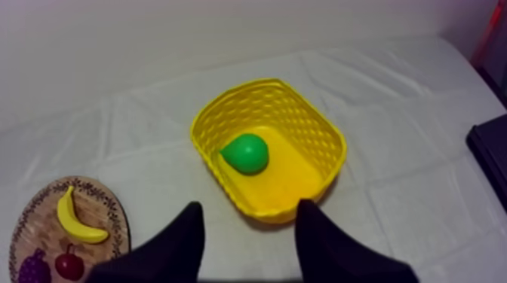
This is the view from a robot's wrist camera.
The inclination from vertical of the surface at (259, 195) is 89 degrees.
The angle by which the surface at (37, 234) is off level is 4 degrees.
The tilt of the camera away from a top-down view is 34 degrees.
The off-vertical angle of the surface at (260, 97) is 11 degrees.
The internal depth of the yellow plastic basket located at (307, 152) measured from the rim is 10 cm.
